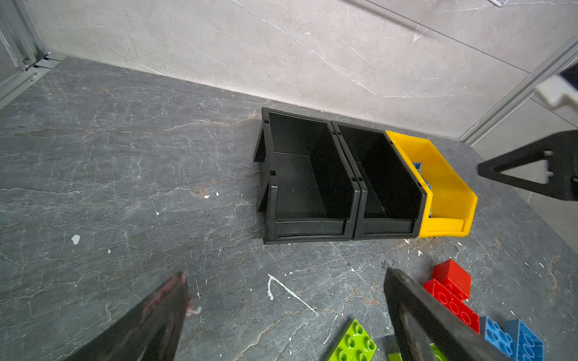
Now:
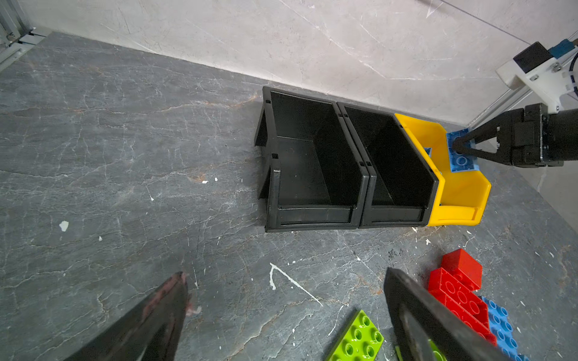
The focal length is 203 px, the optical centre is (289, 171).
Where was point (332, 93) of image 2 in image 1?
[328, 110]
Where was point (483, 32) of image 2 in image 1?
[466, 55]
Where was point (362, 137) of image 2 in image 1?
[355, 152]
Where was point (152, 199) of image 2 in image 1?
[157, 213]
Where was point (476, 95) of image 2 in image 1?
[464, 111]
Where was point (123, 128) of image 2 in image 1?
[131, 146]
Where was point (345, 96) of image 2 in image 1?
[340, 112]
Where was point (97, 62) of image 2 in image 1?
[107, 85]
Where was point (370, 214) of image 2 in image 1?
[363, 226]
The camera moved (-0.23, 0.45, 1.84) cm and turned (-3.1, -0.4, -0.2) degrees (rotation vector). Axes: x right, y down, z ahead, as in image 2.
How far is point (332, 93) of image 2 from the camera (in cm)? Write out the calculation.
Same point in image 1: (328, 110)
Lens distortion: small
Without the rotation = (328, 110) rotated by (3.1, 0.4, 0.2) degrees = (330, 98)
Shift in y = 98 − 93 = 5 px, too small to triangulate
Depth ≈ 54.5 cm
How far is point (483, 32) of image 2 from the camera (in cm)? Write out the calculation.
Same point in image 1: (466, 55)
Lens distortion: small, but non-square pixels can throw off triangulation
Depth ≈ 48.5 cm
